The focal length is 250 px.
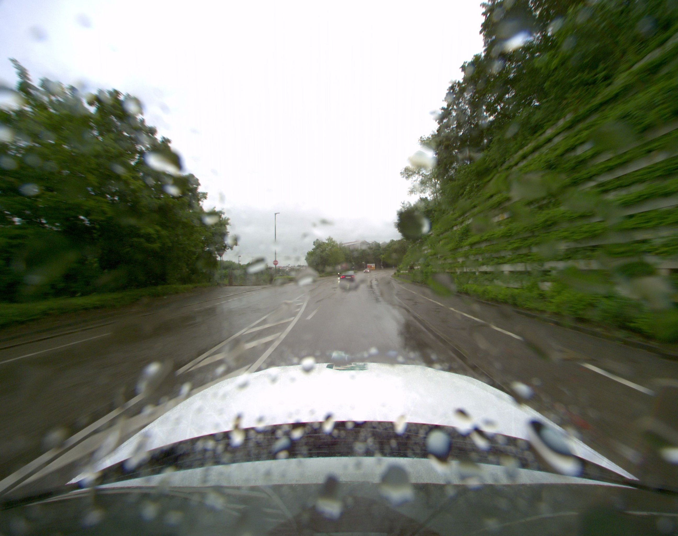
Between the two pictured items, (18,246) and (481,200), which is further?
(481,200)

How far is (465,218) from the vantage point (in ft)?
51.7

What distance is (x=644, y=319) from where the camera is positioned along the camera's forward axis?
4.13 m

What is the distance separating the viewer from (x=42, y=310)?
6.38 meters

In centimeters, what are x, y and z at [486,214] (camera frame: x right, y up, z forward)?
(744, 265, 1320)

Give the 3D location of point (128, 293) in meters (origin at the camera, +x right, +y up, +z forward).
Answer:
(-8.15, -1.00, 9.63)

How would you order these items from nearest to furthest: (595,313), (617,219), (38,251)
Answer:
1. (595,313)
2. (617,219)
3. (38,251)

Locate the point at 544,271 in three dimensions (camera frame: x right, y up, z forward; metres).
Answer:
(6.03, -0.16, 7.61)

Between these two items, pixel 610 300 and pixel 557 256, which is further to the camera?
pixel 557 256

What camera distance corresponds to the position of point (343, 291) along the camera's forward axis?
25.1 metres

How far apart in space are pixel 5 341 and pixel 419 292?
45.4 feet

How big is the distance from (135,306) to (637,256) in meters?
14.4

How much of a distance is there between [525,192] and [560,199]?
8.28 ft

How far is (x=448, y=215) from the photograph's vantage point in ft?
65.7

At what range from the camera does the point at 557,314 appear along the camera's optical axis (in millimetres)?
5972

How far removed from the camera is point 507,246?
30.7ft

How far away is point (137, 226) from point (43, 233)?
2.55m

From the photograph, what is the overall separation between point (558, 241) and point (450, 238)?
10.1 metres

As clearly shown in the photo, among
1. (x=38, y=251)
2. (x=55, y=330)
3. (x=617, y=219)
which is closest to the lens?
(x=617, y=219)

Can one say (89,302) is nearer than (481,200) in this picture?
Yes

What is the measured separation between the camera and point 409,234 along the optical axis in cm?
3532

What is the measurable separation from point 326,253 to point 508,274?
53.4 m

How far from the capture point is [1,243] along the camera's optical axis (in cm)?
607
